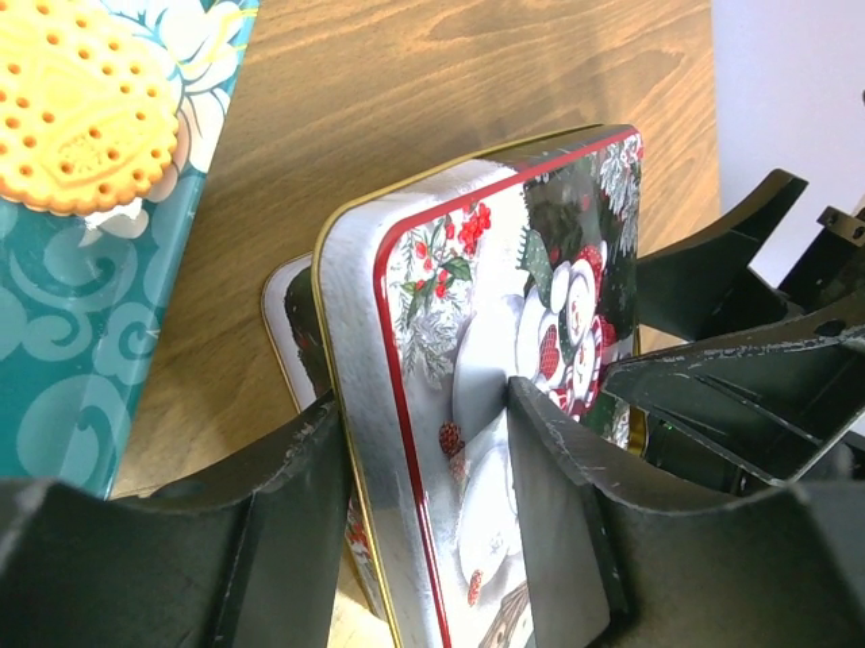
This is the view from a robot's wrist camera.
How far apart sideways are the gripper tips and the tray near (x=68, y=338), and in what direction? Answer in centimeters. 9.0 left
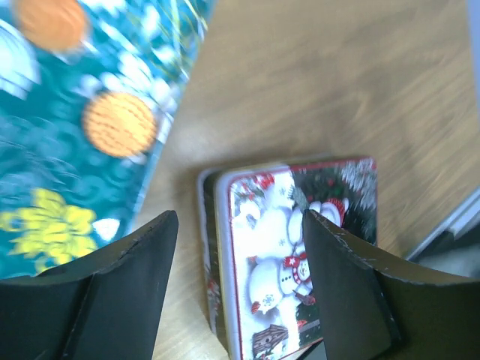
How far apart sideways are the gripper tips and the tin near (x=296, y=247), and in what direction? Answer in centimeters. 4.8 right
